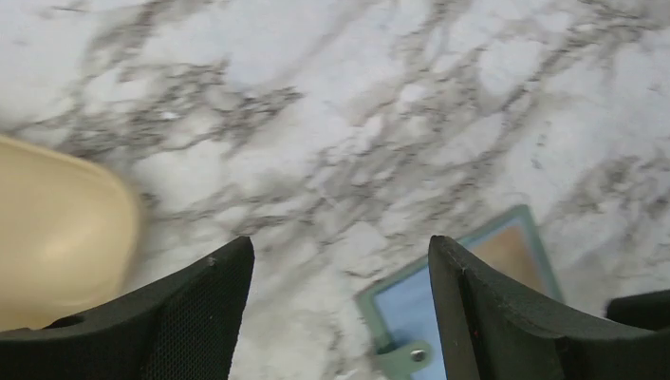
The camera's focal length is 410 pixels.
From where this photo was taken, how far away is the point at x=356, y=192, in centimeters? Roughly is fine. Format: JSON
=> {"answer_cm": 31}
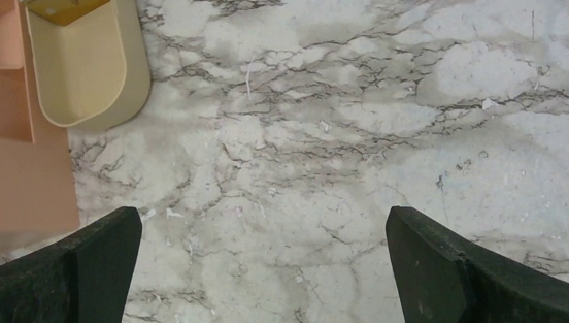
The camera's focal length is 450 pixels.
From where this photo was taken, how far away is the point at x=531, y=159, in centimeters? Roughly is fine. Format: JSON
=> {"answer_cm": 31}
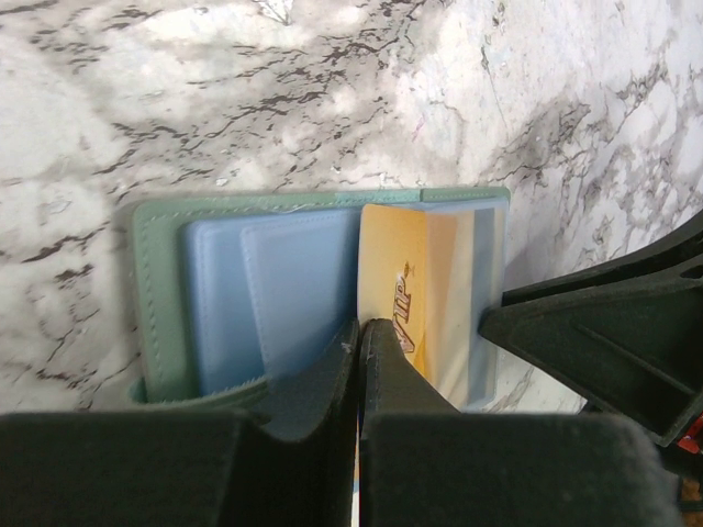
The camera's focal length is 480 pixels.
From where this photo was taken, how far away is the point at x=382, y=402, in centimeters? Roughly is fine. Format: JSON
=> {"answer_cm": 8}
